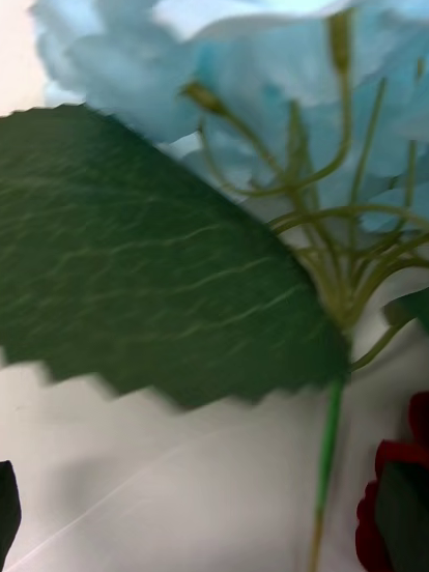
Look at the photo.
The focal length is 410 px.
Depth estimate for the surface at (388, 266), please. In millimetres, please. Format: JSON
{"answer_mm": 122}
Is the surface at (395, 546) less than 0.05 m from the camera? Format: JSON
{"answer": false}
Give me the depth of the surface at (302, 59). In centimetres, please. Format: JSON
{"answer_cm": 6.9}
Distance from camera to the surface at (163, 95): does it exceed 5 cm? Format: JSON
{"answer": true}
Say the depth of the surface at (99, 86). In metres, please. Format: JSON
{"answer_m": 0.080}
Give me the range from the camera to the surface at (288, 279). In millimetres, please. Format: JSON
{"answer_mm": 76}
